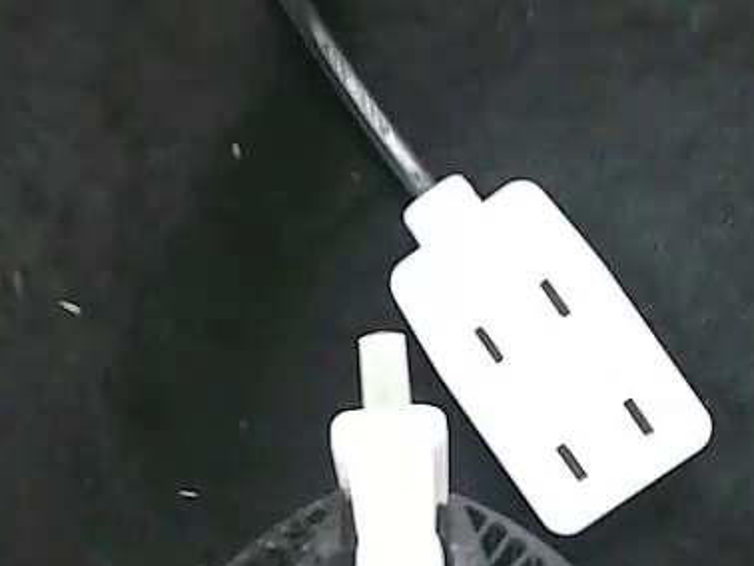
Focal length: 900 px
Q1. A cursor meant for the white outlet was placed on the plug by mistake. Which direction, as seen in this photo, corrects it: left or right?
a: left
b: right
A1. b: right

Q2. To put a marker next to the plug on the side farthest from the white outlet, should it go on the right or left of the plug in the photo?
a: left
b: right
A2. a: left

